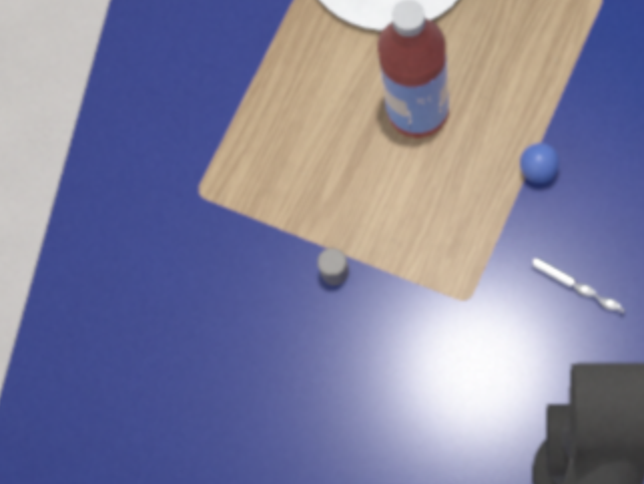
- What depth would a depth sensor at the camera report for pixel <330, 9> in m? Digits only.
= 1.42
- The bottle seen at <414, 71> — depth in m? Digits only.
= 1.24
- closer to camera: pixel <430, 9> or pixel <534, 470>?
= pixel <534, 470>
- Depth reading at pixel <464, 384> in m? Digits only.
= 1.29
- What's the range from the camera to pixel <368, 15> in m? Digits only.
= 1.42
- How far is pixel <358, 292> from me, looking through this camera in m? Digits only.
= 1.33
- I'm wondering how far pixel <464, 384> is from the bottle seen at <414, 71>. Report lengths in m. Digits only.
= 0.30
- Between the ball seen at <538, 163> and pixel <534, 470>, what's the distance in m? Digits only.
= 0.31
